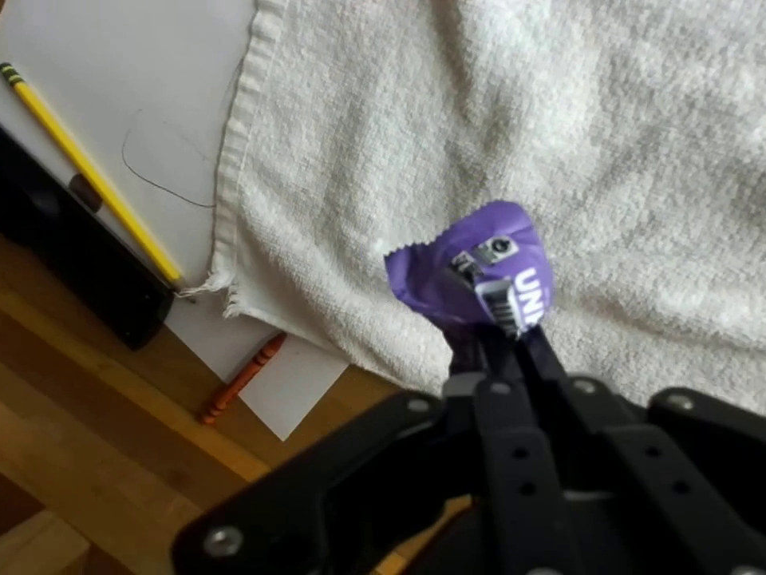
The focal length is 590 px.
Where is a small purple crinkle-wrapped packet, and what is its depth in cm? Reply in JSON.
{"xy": [472, 278], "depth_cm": 15.0}
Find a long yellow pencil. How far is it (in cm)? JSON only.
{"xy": [111, 198], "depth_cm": 33.4}
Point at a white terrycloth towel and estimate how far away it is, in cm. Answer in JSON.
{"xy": [689, 126], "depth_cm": 22.5}
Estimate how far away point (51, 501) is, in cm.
32.4
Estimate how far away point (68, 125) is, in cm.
33.7
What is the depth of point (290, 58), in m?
0.277
